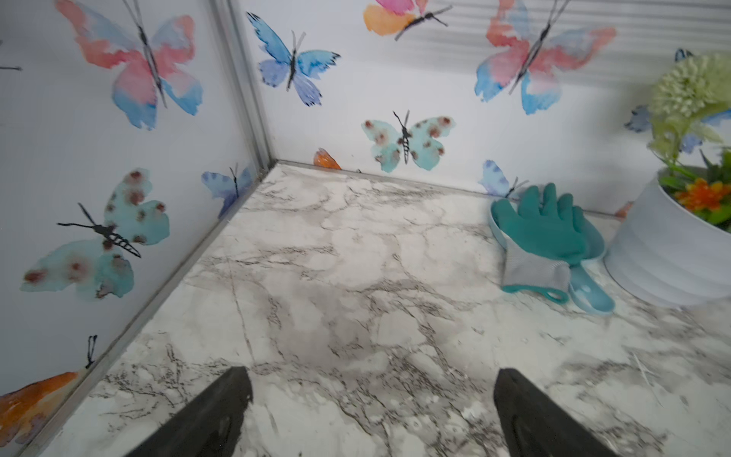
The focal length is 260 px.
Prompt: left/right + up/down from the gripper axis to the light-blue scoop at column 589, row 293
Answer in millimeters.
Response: right: 232 mm, down: 87 mm

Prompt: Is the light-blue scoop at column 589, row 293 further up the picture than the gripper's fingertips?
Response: yes

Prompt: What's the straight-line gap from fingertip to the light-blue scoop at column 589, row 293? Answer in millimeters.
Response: approx. 290 mm

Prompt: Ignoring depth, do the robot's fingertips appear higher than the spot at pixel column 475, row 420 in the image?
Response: yes

